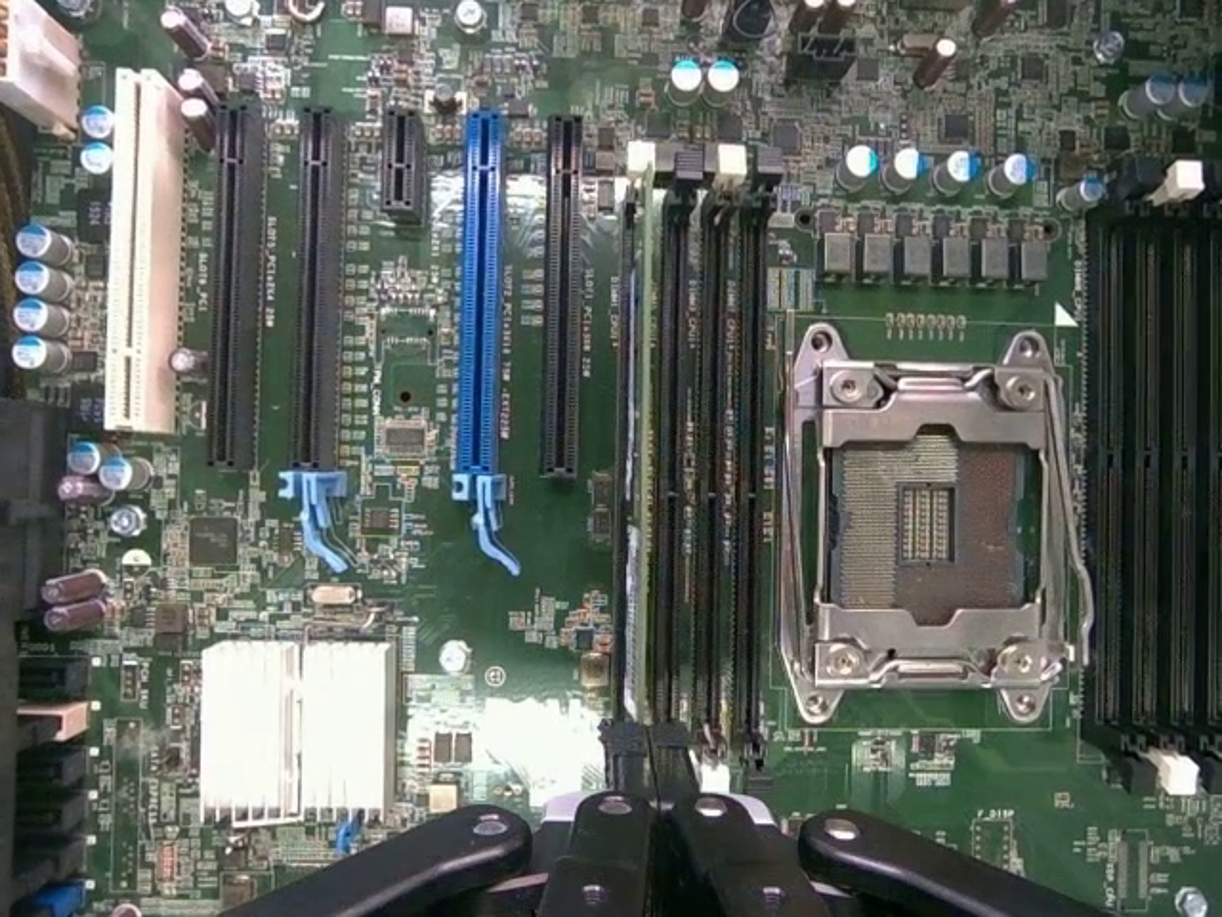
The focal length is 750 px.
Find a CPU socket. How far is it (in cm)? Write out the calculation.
Location: (930, 558)
Edges: (935, 363), (935, 686)
Apparent span = 686 - 363 = 323 px
Physical span: about 8.4 cm
Distance from the camera = focal length * physical span / apparent span = 750 * 8.4 / 323 = 19.5 cm
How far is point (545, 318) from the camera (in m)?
0.19
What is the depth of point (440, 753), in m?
0.19
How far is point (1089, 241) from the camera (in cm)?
20.1
